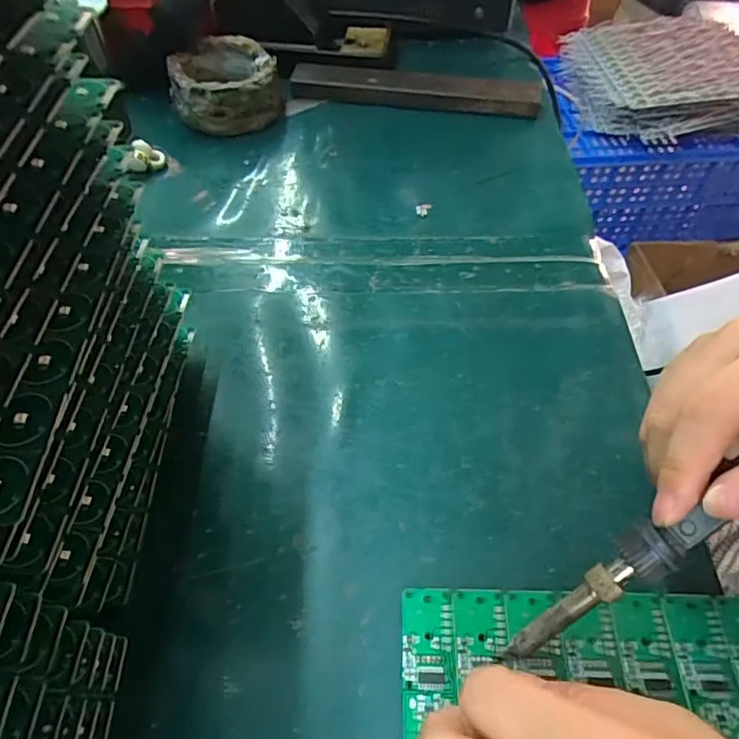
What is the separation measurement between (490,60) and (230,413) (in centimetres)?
41.5

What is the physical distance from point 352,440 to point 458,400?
0.206ft

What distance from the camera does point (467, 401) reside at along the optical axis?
0.970 ft

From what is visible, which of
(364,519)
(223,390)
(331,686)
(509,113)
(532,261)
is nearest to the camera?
(331,686)

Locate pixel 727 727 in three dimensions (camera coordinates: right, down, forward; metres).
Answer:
(0.133, 0.133, 0.200)

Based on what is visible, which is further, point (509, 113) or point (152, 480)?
point (509, 113)

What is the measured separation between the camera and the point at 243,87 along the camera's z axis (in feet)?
1.318

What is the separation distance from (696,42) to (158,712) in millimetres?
1270

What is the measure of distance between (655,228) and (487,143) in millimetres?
805

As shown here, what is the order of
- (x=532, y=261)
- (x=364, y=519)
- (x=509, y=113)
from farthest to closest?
1. (x=509, y=113)
2. (x=532, y=261)
3. (x=364, y=519)

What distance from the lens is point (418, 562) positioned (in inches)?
9.68

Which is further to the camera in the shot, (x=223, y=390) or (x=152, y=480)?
(x=223, y=390)

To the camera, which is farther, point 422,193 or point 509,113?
point 509,113

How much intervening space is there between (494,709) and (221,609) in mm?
125

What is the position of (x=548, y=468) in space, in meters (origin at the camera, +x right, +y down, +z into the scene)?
(0.091, 0.050, 0.273)

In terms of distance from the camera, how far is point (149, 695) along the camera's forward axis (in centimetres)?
21.6

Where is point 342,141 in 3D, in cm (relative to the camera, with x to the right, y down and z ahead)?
(-2.1, -17.9, 42.4)

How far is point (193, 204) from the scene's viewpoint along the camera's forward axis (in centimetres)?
38.5

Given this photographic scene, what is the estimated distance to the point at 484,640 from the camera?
8.54 inches

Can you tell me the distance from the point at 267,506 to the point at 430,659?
0.101 m

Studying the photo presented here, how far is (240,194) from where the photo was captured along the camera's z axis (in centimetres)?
39.1

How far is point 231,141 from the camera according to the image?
42.3cm

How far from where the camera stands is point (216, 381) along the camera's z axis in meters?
0.304
